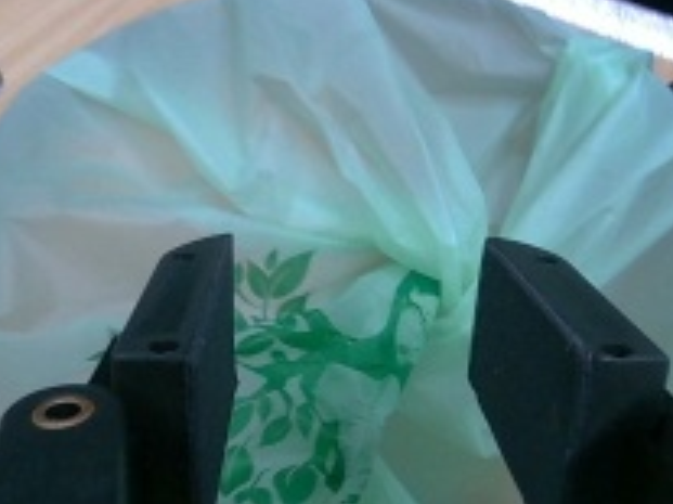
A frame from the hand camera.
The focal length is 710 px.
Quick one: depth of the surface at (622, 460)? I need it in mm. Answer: The camera is 77 millimeters from the surface at (622, 460).
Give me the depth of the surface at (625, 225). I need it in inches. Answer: Estimated at 6.0 inches.
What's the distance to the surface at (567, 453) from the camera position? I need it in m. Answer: About 0.078 meters.
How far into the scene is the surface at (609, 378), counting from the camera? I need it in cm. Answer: 7.4 centimeters, roughly.
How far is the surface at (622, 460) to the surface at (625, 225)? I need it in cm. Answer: That's roughly 8.6 centimeters.
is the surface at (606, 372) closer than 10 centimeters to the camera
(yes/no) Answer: Yes
